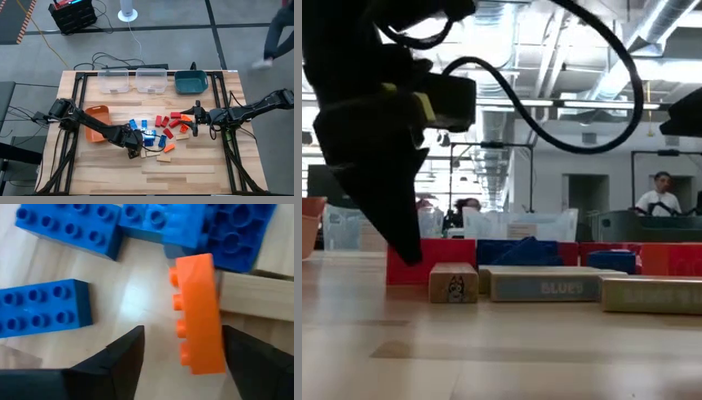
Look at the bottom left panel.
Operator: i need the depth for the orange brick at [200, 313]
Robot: 91 millimeters.
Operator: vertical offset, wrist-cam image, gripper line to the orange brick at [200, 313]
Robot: 20 millimeters up.
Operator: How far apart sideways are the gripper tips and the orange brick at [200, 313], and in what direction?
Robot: 7 millimeters to the right.
